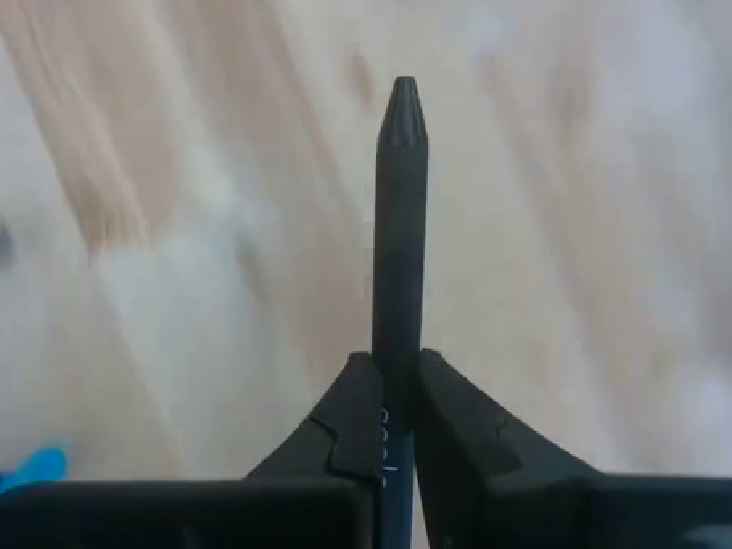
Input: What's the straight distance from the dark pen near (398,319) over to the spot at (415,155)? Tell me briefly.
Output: A string stretched from the dark pen near (398,319) to the spot at (415,155) would measure 3.0cm.
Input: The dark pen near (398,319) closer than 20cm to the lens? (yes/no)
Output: Yes.
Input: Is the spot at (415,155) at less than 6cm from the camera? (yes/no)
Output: No.
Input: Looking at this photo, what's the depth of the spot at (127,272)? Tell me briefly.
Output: The distance from the camera to the spot at (127,272) is 14.5cm.
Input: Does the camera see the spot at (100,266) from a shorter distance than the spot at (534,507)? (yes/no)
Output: No.
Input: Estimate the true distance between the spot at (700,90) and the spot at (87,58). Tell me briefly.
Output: A string stretched from the spot at (700,90) to the spot at (87,58) would measure 27.4cm.
